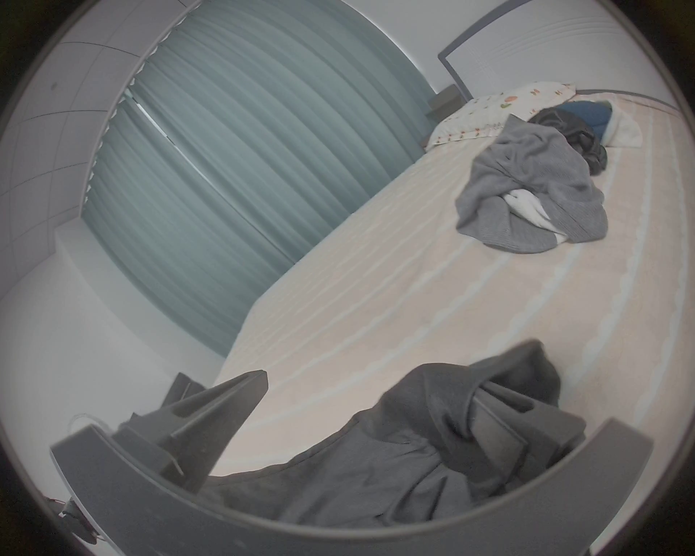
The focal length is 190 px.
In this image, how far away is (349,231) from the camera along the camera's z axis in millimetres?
811

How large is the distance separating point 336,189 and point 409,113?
0.81m

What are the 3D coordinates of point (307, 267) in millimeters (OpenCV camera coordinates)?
(-184, -50, 872)

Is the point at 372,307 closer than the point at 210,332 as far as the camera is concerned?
Yes

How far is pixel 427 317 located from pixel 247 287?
1680 millimetres

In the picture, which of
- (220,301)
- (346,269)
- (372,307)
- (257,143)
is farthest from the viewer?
(220,301)

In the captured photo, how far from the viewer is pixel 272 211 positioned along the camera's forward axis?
129.9 centimetres

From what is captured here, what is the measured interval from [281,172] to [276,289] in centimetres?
81.8

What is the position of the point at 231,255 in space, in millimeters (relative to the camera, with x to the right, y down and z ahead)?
(-972, -194, 1421)

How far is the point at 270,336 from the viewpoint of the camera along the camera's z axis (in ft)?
1.93

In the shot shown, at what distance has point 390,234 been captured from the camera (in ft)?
1.63

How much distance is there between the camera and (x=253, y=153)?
3.545 feet

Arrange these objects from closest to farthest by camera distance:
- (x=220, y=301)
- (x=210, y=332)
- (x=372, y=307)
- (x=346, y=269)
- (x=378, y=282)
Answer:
1. (x=372, y=307)
2. (x=378, y=282)
3. (x=346, y=269)
4. (x=220, y=301)
5. (x=210, y=332)

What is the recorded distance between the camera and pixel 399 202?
2.073 ft

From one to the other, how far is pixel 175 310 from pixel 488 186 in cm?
263.1

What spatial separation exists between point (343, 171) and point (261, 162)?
58.8cm

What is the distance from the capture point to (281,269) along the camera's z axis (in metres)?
1.53

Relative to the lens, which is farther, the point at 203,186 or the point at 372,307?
the point at 203,186

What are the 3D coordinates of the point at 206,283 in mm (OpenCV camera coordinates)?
(-1332, 46, 1523)

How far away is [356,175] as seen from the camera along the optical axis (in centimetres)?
122.6

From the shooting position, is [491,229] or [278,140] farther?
[278,140]

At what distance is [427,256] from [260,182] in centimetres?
132.4

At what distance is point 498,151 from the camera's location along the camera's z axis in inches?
8.49
